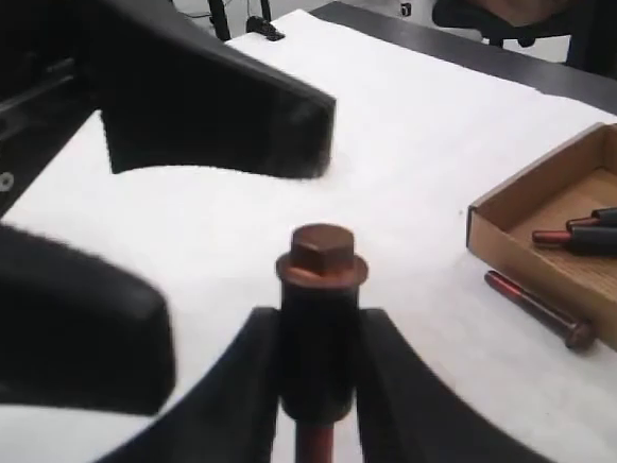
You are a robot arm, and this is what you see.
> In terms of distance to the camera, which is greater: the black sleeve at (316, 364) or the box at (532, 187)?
The box, it's more distant.
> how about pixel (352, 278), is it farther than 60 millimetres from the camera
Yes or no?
yes
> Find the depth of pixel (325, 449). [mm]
It's 127 millimetres away.
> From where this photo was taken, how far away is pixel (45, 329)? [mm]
It's 78 millimetres away.
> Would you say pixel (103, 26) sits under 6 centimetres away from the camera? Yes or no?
no
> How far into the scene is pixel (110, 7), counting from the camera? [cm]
13.3 centimetres from the camera.
